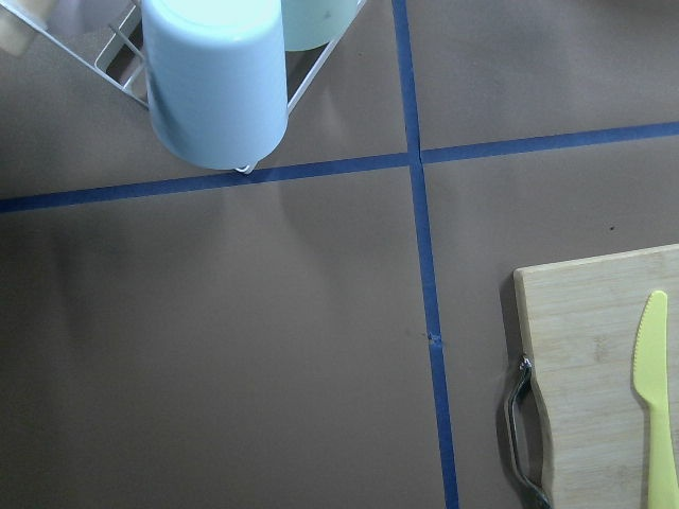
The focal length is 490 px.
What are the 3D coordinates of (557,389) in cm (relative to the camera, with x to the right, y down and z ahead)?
(14.9, 9.1, 33.7)

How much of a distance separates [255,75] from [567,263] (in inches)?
9.60

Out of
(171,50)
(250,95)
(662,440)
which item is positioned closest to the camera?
(171,50)

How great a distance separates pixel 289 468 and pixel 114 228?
0.693 feet

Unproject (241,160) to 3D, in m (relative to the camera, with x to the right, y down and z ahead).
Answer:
(-0.051, -0.050, 0.255)

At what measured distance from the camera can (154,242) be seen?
0.35 metres

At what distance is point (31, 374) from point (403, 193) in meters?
0.29

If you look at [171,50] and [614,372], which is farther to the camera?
[614,372]

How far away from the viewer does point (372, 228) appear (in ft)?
1.15

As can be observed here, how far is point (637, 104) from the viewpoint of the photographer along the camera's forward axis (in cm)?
34.9

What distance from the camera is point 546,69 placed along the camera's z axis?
1.146 ft

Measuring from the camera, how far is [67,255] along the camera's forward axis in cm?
35.0

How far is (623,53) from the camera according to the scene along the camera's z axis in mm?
348

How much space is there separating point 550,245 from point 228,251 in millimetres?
228

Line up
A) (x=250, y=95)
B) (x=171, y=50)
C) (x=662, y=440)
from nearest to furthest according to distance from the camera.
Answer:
1. (x=171, y=50)
2. (x=250, y=95)
3. (x=662, y=440)

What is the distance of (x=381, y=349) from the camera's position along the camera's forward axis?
352mm

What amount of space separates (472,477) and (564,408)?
3.21 inches

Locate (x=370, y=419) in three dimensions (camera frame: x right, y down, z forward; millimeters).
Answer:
(22, 116, 352)

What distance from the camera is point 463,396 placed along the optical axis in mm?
352

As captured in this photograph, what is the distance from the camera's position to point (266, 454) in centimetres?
35.1

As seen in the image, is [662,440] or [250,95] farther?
[662,440]

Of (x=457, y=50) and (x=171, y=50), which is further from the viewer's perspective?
(x=457, y=50)

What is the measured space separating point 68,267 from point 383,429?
252 mm
